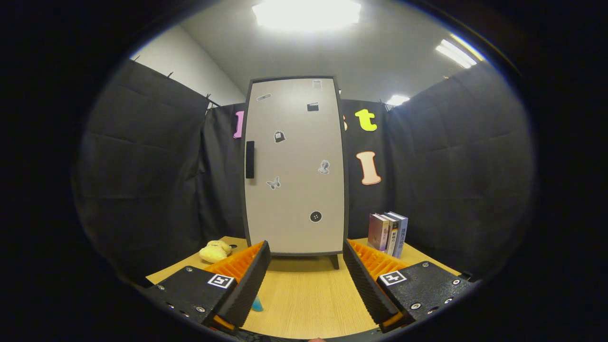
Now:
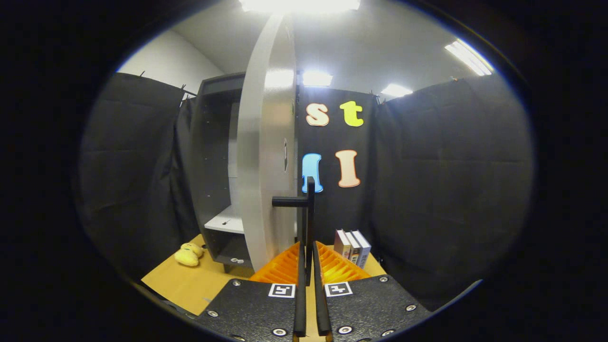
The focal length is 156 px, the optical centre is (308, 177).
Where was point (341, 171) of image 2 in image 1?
[363, 170]
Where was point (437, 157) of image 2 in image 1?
[439, 146]
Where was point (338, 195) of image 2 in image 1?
[363, 192]
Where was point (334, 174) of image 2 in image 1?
[357, 173]
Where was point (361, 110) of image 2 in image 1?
[373, 117]
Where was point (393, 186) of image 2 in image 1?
[408, 178]
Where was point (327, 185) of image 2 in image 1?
[352, 184]
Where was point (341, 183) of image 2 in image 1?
[364, 181]
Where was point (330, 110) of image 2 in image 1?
[347, 118]
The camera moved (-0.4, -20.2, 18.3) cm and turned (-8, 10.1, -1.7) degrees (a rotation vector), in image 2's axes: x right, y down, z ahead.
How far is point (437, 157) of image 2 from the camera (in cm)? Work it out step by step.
In image 1: (439, 146)
Lens distortion: too large to triangulate
Depth: about 69.8 cm
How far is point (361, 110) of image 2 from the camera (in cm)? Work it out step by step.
In image 1: (373, 117)
Lens distortion: too large to triangulate
Depth: about 122.3 cm
